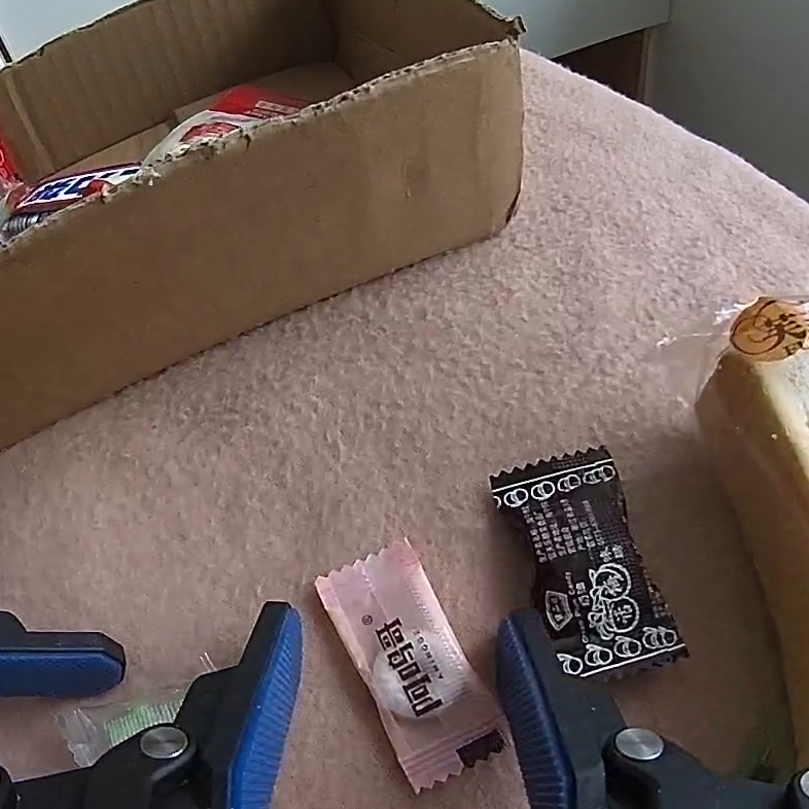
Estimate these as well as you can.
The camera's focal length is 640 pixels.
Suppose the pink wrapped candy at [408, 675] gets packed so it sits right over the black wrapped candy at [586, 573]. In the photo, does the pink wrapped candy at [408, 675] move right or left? Right
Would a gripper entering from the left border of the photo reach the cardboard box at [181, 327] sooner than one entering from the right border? Yes
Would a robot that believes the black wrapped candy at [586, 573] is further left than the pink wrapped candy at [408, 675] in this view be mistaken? Yes
